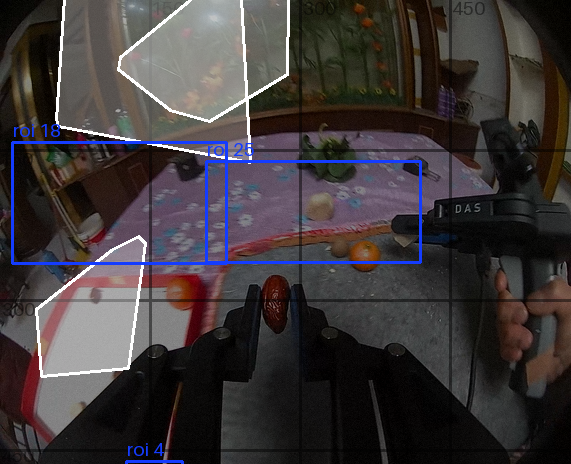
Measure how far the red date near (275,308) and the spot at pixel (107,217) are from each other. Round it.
1.86 m.
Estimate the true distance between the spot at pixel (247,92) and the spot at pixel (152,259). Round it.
1.24 m.
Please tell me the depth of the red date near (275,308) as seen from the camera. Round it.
0.11 m.
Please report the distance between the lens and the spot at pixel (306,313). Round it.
0.09 m.
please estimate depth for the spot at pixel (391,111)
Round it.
1.11 m.
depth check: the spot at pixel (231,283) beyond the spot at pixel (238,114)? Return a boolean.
False
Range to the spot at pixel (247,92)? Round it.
1.14 m.
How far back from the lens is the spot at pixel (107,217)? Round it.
1.40 m.
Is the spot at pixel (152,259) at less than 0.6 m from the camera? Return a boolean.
True
